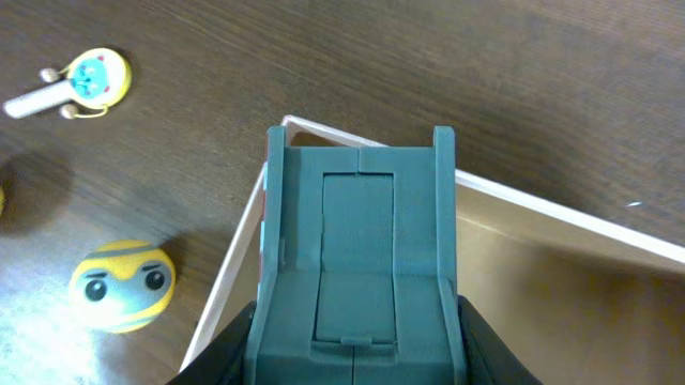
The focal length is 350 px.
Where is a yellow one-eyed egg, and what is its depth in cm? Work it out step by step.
Location: (122, 283)
Opposite edges: (122, 241), (122, 332)
Apparent size = 332 - 241 = 91 px
Actual size ~ 5.6 cm
Distance from the camera = focal length * actual size / apparent size = 350 * 5.6 / 91 = 21.5 cm
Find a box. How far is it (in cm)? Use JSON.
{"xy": [569, 279], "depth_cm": 20.8}
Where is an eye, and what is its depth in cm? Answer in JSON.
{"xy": [96, 288], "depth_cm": 19.9}
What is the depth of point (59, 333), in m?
0.263
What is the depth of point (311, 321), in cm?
7.5
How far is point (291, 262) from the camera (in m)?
0.086
